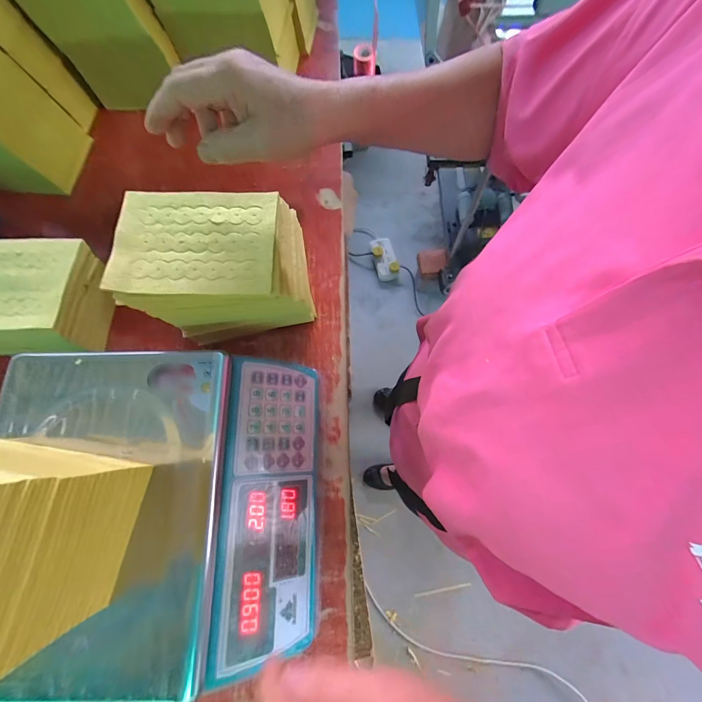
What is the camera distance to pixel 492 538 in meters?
0.22

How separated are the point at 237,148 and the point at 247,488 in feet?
1.03

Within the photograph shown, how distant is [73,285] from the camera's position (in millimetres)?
382

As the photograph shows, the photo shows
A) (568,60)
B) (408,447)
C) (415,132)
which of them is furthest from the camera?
(408,447)

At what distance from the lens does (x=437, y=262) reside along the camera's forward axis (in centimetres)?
124.7

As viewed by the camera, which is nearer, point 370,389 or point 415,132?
point 415,132

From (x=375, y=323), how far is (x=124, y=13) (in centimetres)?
108.6

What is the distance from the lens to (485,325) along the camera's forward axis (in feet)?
0.72

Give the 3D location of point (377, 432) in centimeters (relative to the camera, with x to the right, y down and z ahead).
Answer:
(10.7, 33.2, 127.9)

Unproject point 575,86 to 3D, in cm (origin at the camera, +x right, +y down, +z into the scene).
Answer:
(16.8, -19.8, 23.6)

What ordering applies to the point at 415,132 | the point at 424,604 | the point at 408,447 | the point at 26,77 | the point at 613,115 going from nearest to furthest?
the point at 613,115, the point at 415,132, the point at 408,447, the point at 26,77, the point at 424,604

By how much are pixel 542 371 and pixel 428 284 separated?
128.0 cm

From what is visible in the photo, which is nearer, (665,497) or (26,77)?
(665,497)

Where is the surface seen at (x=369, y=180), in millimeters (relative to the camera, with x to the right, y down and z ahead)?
(77, -709, 1316)

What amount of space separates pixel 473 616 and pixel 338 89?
1456mm

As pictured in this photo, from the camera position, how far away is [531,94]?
26.7 cm

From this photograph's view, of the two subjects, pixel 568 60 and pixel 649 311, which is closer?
pixel 649 311

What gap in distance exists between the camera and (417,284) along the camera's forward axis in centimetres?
139.3

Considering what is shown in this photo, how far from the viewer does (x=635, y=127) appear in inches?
6.58

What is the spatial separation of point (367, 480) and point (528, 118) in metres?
1.13

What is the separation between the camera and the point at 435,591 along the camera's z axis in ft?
3.57

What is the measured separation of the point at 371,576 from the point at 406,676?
3.464 ft

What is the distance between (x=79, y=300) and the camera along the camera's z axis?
15.39 inches
